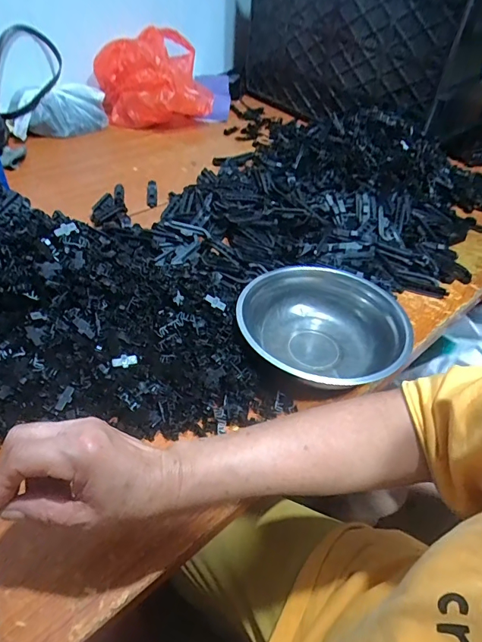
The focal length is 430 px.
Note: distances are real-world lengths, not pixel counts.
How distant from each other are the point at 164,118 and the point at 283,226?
1.764 ft

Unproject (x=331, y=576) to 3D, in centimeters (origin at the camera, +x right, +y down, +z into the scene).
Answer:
(9.3, 26.3, 43.0)

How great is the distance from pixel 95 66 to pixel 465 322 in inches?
39.93

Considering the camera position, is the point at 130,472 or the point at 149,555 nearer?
the point at 130,472

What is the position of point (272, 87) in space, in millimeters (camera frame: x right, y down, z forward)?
(92, -684, 1300)

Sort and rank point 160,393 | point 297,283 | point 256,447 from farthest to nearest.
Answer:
point 297,283, point 160,393, point 256,447

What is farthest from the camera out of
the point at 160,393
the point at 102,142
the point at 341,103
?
the point at 341,103

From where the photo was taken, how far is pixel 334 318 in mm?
589

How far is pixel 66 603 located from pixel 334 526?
28.7 cm

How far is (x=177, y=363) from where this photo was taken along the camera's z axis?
1.520 ft

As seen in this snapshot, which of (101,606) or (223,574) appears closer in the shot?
(101,606)

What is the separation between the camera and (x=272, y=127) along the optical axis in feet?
3.771

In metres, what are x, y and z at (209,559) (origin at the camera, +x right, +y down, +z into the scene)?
(-0.036, 0.276, 0.480)

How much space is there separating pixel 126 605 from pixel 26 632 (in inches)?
2.90

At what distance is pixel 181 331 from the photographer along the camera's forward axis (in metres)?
0.495

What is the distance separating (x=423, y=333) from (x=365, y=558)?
12.34 inches

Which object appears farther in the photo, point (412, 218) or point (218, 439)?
point (412, 218)

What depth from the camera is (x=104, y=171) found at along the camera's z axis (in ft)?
2.987

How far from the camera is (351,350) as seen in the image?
0.564 meters

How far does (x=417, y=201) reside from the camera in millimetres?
843

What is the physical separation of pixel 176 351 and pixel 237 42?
126.4 cm

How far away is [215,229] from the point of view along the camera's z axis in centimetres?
72.8

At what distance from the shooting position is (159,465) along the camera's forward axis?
30.3 centimetres
